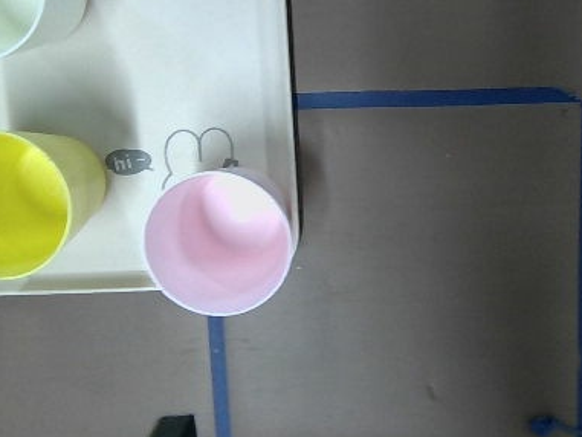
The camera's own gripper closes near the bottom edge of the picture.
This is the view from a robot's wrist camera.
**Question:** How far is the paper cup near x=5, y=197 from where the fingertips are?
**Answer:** I estimate 34.1 centimeters.

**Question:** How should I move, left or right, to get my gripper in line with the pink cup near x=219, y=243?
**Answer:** left

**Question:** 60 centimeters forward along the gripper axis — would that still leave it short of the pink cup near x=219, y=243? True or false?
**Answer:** False

